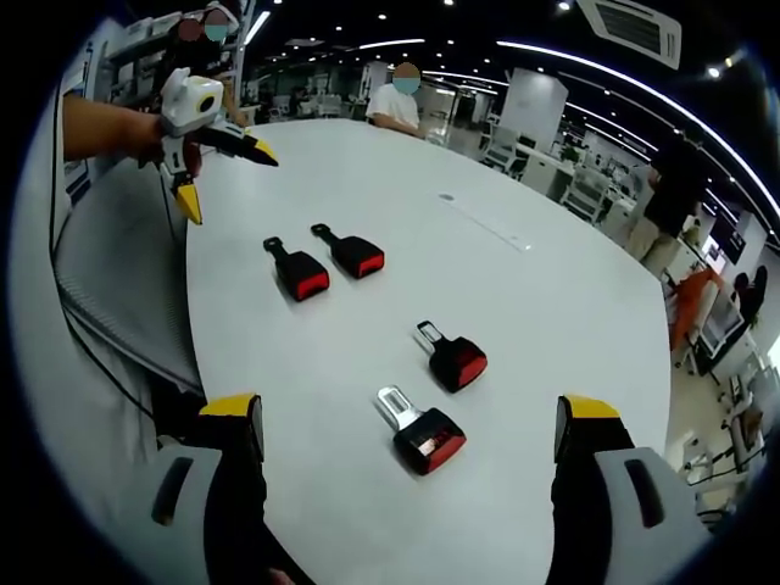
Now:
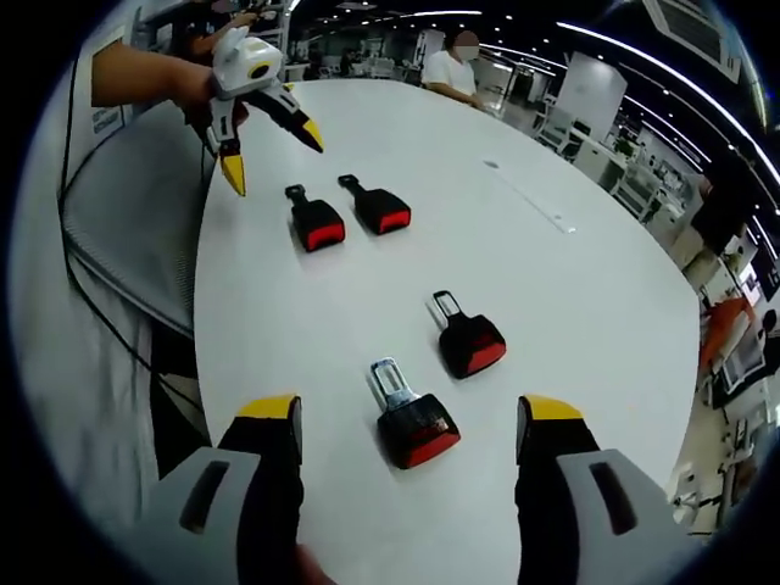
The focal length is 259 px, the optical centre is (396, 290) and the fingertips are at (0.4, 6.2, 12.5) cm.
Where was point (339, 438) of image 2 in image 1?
[361, 458]
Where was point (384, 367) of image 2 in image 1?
[388, 393]
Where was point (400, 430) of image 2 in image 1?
[414, 443]
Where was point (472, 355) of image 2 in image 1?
[460, 371]
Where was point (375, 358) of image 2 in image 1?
[378, 387]
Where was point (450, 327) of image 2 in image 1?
[437, 351]
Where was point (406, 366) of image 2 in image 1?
[405, 389]
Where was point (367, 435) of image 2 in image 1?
[385, 452]
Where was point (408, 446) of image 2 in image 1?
[425, 455]
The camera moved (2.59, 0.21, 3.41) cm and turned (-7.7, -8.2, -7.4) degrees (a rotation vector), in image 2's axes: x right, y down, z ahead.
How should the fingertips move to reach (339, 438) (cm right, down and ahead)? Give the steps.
Same point in image 1: (361, 458)
Lens distortion: significant, but it mostly cancels in the depth
Corrected for the turn = (361, 458) rotated by (7.7, 8.2, 7.4) degrees = (382, 407)
Parallax in x = 382 - 339 = 43 px
Pixels from centre = 382 - 396 = -14 px
Depth = (focal length * move right - pixels from centre * move ahead) / parallax = (259 * 2.59 - (-14) * 3.41) / 43 = (670.81 - (-47.74)) / 43 = 718.55 / 43 = 16.7 cm
Right of the camera ~ -4.3 cm
Down from the camera ~ 11.0 cm
Offset = (right, down, depth) - fingertips = (-4.3, 11.0, 16.7) - (0.4, 6.2, 12.5) = (-4.7, 4.8, 4.2) cm
Between the fingers? no
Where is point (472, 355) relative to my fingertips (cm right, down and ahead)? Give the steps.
Same point in image 1: (460, 371)
Lens distortion: small
Corrected for the turn = (460, 371) rotated by (7.7, 8.2, 7.4) degrees = (489, 347)
Parallax in x = 489 - 472 = 17 px
Pixels from centre = 489 - 396 = 93 px
Depth = (focal length * move right - pixels from centre * move ahead) / parallax = (259 * 2.59 - 93 * 3.41) / 17 = (670.81 - 317.13) / 17 = 353.68 / 17 = 20.8 cm
Right of the camera ~ 6.4 cm
Down from the camera ~ 5.5 cm
Offset = (right, down, depth) - fingertips = (6.4, 5.5, 20.8) - (0.4, 6.2, 12.5) = (6.0, -0.7, 8.3) cm
Between the fingers? no
